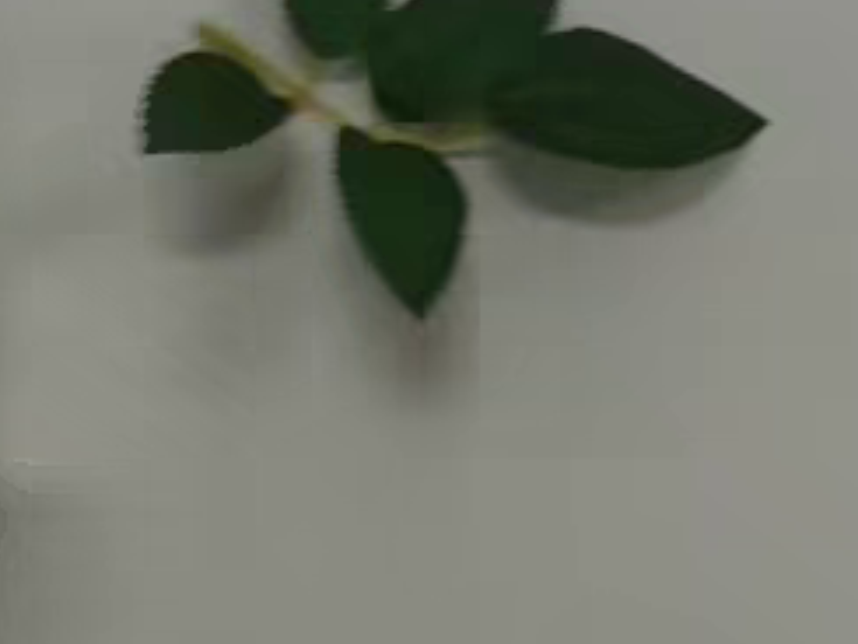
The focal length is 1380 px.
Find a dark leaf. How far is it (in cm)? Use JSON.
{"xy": [590, 96], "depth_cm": 33.7}
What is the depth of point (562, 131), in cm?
33.4
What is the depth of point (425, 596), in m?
0.31
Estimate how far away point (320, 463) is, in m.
0.32
